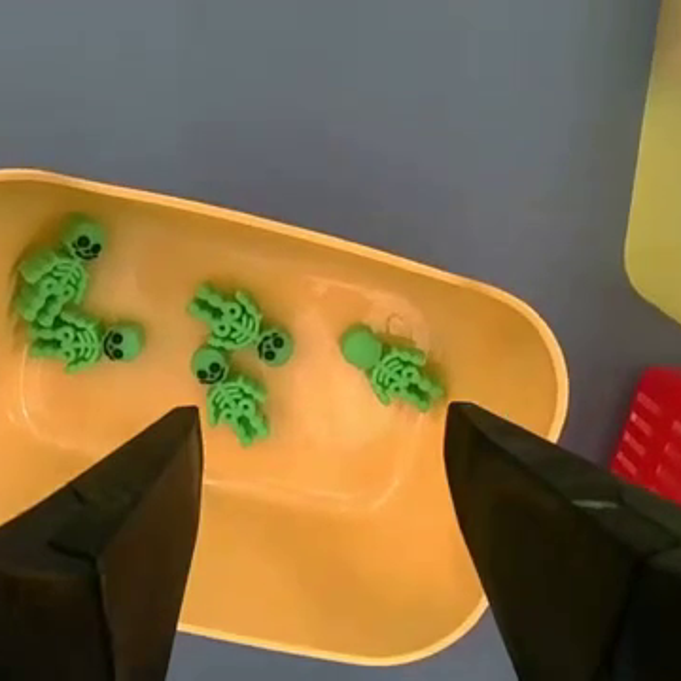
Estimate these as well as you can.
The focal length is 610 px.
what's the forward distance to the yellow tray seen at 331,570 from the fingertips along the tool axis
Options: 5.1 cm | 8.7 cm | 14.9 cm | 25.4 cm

5.1 cm

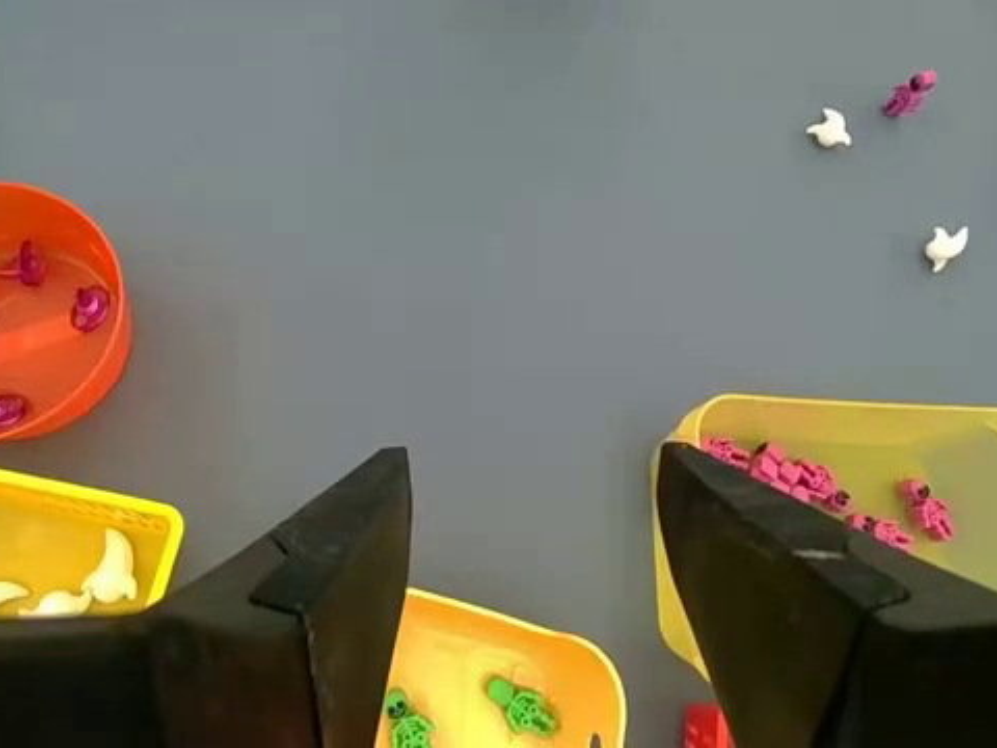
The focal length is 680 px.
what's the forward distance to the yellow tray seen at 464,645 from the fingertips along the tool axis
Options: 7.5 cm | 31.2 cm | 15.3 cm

15.3 cm

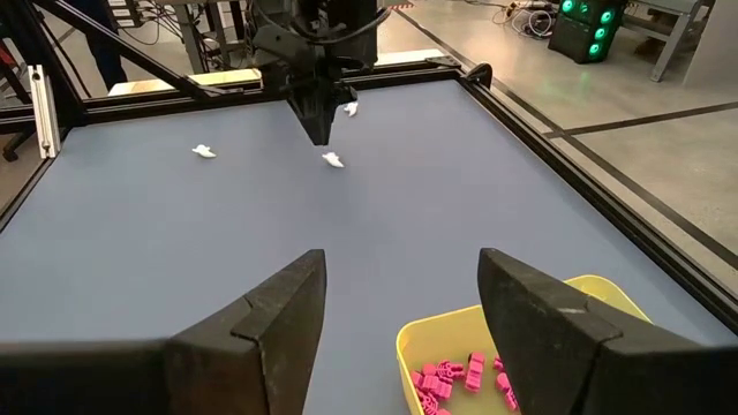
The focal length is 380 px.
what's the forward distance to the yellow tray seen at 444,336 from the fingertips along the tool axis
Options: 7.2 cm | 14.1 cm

14.1 cm

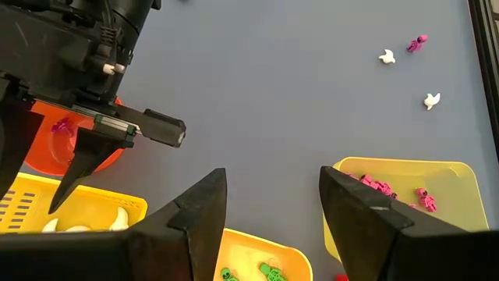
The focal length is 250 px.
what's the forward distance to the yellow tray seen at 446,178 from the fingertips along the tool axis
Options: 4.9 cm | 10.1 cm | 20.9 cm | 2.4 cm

20.9 cm

